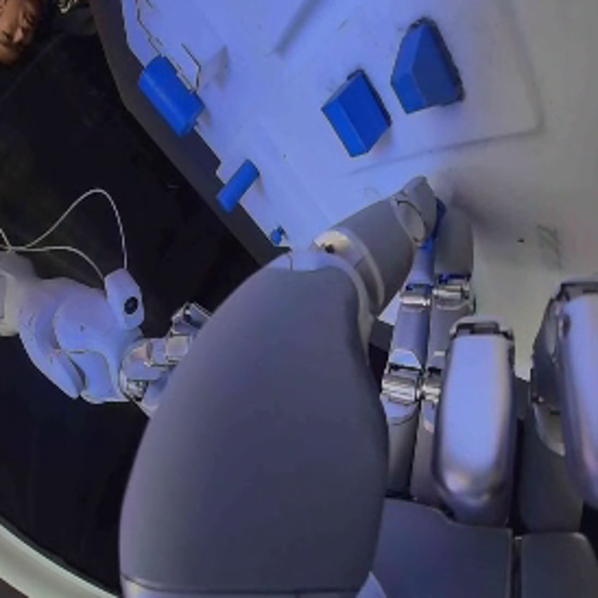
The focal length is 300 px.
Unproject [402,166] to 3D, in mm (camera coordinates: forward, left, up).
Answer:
(132, -48, 51)

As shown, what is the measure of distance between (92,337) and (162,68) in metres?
0.235

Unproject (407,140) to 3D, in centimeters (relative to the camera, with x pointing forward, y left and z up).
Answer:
(10.9, -4.1, 5.2)

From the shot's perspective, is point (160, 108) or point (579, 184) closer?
point (579, 184)

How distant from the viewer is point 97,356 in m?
0.312

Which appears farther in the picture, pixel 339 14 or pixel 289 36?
pixel 289 36

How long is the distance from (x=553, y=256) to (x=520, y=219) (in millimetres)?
19

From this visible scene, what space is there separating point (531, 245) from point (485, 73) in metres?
0.064

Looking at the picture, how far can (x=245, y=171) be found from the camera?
23.5 cm

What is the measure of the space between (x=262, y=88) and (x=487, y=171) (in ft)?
0.462

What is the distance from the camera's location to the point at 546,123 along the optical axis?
0.064 m

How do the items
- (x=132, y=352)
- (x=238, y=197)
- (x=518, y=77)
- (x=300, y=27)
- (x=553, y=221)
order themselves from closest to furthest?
(x=518, y=77)
(x=553, y=221)
(x=300, y=27)
(x=238, y=197)
(x=132, y=352)

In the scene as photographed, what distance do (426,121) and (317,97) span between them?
0.057 meters

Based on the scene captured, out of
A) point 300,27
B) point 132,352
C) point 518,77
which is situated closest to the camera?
point 518,77

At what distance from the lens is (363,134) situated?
4.15 inches

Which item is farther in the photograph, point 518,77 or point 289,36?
point 289,36

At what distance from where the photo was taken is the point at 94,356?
312 millimetres

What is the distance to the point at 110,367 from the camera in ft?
1.035

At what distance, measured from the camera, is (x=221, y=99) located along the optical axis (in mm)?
227

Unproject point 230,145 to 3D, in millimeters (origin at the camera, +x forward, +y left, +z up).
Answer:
(282, 70, 121)

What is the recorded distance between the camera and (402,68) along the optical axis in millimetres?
71

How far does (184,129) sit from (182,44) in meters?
0.102

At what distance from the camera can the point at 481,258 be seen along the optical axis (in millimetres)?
130
